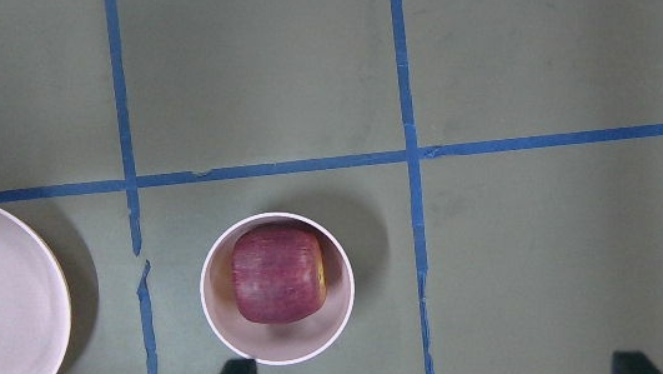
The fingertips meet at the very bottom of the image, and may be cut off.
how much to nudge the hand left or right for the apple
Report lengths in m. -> left: 0.099 metres
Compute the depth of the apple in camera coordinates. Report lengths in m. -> 0.449 metres
